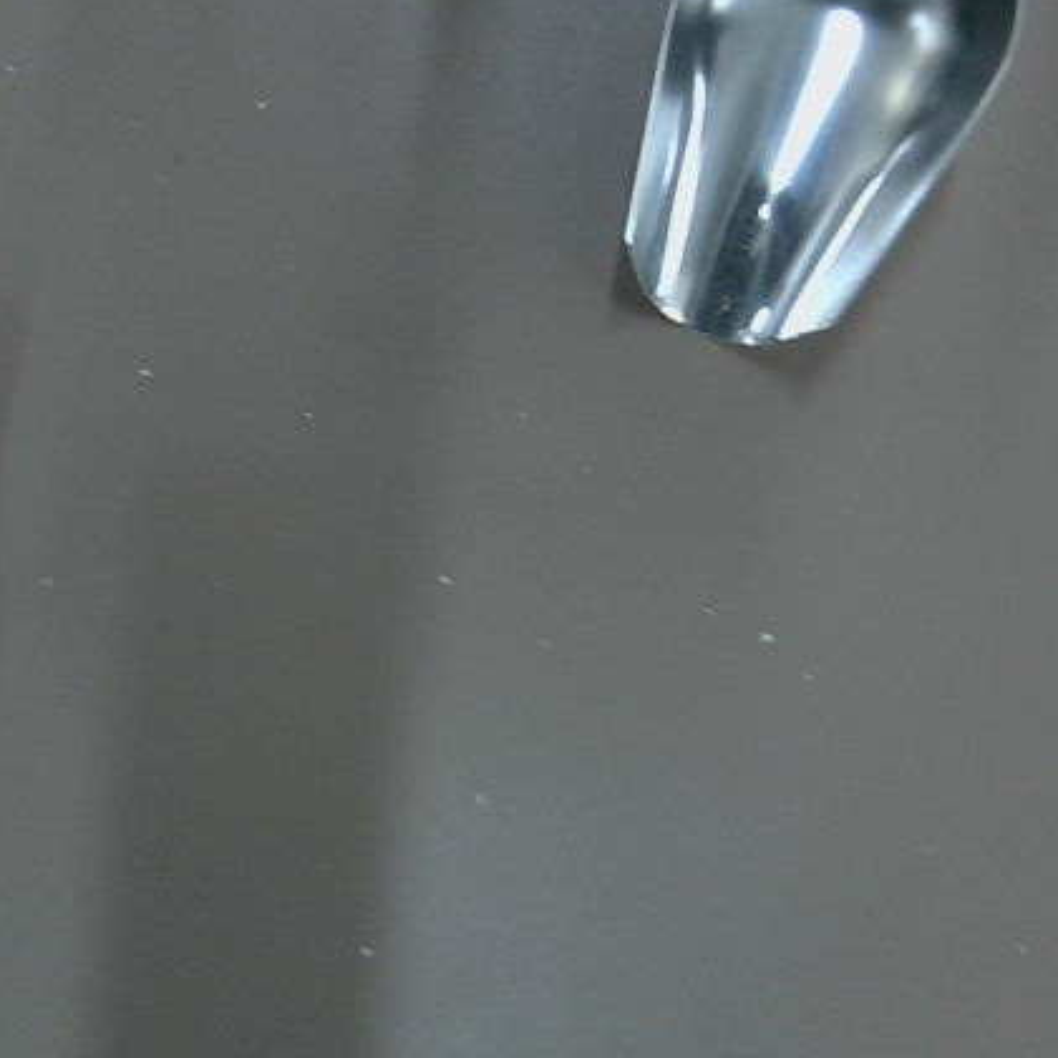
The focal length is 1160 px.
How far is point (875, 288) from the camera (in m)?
0.372
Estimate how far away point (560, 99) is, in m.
0.381
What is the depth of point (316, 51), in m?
0.385
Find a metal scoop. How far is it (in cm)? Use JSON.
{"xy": [842, 26], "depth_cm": 35.6}
